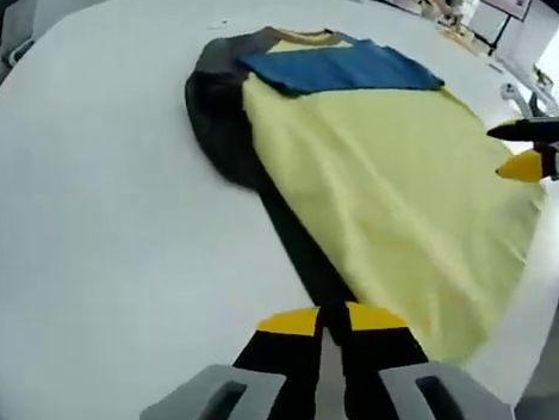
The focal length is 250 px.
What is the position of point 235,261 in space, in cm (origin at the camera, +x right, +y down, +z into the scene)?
(-2.4, 2.8, 13.3)

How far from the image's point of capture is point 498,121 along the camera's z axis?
32.4 cm

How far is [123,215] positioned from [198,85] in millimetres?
115

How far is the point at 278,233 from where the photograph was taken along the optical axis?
0.14 meters

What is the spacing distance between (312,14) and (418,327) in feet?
1.93

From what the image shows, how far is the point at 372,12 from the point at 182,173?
883 millimetres

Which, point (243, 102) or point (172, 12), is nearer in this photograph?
point (243, 102)

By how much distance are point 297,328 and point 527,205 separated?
32.2 cm

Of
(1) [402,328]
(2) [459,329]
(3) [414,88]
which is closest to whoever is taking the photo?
(1) [402,328]

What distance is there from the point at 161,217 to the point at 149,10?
540 mm

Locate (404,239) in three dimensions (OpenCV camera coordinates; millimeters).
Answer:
(82, 20, 152)

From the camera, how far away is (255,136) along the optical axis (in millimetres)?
176

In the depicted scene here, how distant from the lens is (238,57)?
0.24 meters

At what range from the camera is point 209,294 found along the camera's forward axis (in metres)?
0.12

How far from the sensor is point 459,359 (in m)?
0.11

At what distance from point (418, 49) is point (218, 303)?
650mm

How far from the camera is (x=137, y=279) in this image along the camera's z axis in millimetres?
118

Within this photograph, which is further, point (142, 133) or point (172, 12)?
point (172, 12)

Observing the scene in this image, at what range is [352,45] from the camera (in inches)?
12.94

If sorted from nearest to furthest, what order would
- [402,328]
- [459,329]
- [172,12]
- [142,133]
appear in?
[402,328]
[459,329]
[142,133]
[172,12]

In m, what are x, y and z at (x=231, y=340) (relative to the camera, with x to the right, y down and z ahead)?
(-0.025, 0.063, 0.111)

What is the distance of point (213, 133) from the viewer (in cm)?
17.0

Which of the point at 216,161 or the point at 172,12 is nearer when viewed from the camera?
the point at 216,161
